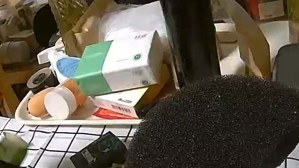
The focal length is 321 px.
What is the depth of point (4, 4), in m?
1.119
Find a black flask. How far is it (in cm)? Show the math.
Position in the image: (188, 23)
Edge pixels: (164, 19), (212, 10)
Span in the image = sqrt((212 - 164)^2 + (19 - 10)^2) = 49 px
Actual span: about 6.2 cm
Depth = focal length * actual span / span in the image = 321 * 6.2 / 49 = 40.6 cm
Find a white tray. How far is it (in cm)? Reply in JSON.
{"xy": [26, 116], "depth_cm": 55.8}
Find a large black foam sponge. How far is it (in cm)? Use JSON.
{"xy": [209, 146], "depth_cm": 10.9}
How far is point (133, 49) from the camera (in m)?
0.485
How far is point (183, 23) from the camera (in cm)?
38.9
